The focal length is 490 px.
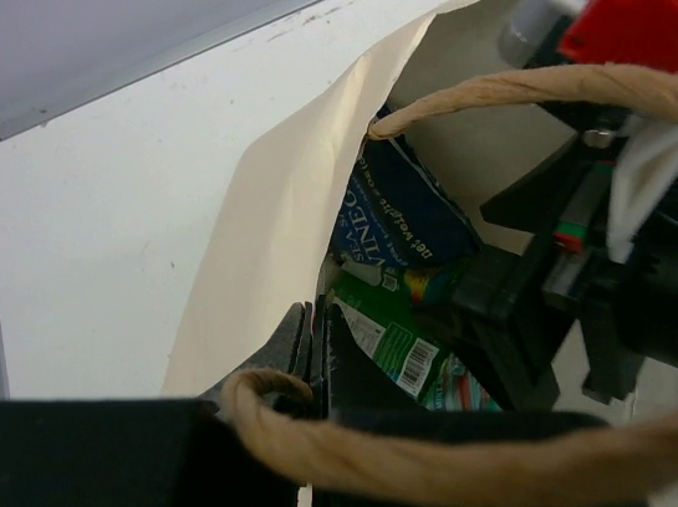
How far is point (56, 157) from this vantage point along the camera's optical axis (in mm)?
547

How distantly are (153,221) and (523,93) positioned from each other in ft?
1.502

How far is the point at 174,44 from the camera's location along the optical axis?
21.79 inches

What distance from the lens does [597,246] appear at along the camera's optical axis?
0.137 metres

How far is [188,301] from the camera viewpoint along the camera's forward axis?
45.9 centimetres

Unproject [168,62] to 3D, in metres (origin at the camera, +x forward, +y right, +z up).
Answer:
(0.548, -0.193, 0.216)

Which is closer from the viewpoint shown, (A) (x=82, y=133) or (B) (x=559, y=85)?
(B) (x=559, y=85)

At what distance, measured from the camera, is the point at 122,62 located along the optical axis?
55.9cm

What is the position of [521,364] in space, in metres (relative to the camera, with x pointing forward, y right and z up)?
(0.151, 0.057, -0.035)

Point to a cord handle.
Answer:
[518,86]

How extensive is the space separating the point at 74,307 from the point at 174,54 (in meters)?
0.301

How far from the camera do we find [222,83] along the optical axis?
524mm

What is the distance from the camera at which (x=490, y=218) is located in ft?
0.844

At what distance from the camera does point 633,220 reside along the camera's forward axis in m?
0.135

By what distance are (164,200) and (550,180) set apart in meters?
0.404

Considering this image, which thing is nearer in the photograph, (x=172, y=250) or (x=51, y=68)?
(x=172, y=250)
